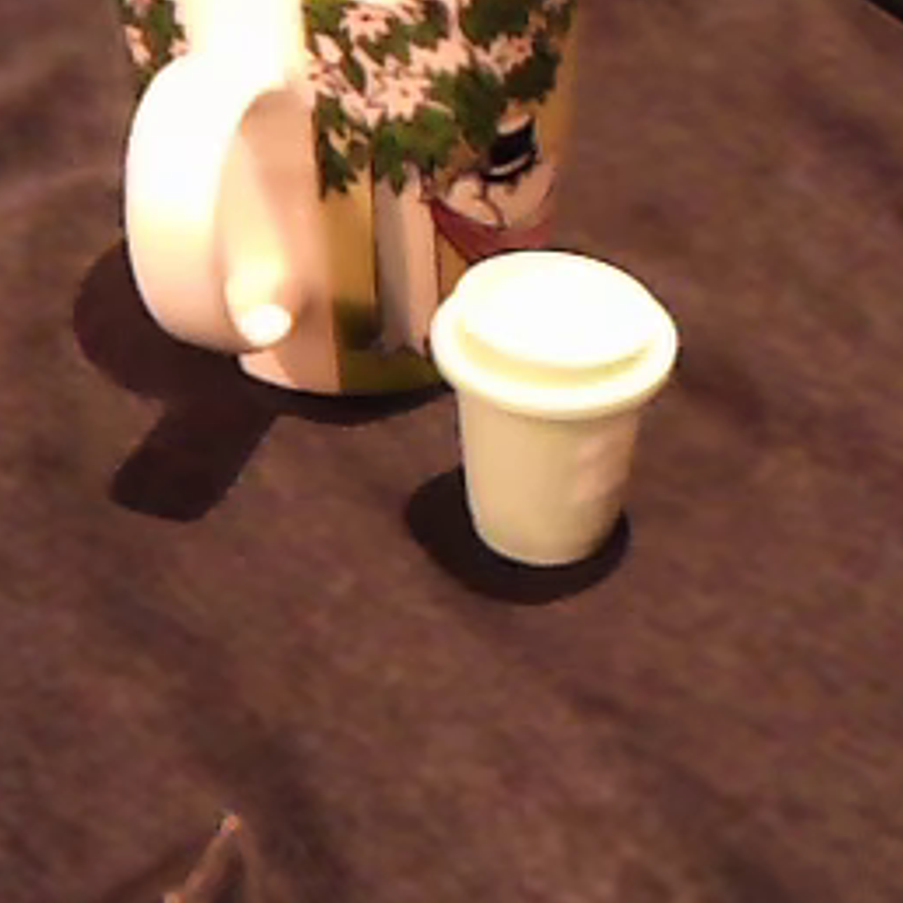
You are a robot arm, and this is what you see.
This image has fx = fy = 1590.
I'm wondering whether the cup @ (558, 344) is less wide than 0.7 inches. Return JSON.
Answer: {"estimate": false}
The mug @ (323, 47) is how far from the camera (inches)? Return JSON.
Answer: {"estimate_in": 9.7}
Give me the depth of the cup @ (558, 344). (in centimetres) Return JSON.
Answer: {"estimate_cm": 23.5}
